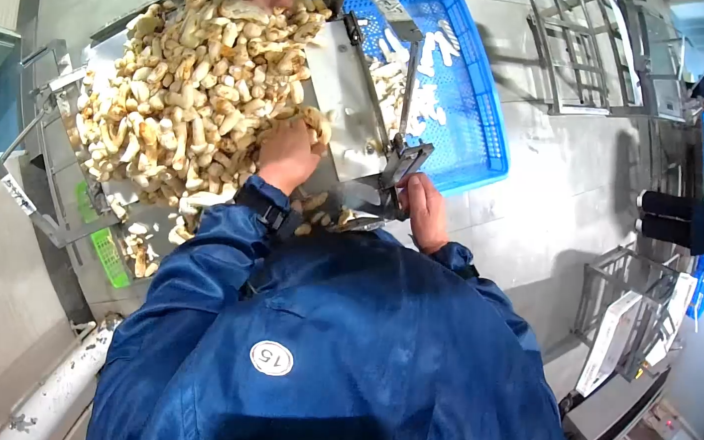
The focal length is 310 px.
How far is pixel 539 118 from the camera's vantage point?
1.42 meters

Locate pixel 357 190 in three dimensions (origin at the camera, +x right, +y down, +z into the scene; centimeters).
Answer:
(1.2, -5.6, 58.6)

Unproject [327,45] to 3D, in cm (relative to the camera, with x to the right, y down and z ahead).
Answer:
(-3.5, -32.2, 49.9)

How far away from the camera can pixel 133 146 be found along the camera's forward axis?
38.4 centimetres

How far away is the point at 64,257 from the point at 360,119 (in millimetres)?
1711

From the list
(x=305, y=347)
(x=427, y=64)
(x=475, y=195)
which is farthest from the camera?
(x=475, y=195)

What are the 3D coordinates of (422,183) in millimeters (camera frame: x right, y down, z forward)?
(110, -56, 462)

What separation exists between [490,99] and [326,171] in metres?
0.54

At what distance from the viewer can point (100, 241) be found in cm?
65.0

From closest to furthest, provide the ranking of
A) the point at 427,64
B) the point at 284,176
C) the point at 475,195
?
the point at 284,176 < the point at 427,64 < the point at 475,195

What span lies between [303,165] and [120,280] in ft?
2.17

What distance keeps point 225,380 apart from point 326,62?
1.716ft

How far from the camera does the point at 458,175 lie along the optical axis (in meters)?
0.85

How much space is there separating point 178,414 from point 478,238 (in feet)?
5.27

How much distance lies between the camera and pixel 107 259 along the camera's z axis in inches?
25.93

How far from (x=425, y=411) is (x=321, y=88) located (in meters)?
0.51

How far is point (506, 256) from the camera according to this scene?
156.6 cm

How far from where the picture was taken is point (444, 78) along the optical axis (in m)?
0.79

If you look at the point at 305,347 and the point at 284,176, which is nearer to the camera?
the point at 305,347

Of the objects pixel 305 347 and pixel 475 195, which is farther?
pixel 475 195

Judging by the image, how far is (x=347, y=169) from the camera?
1.825ft

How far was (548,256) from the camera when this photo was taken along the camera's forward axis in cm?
167.9
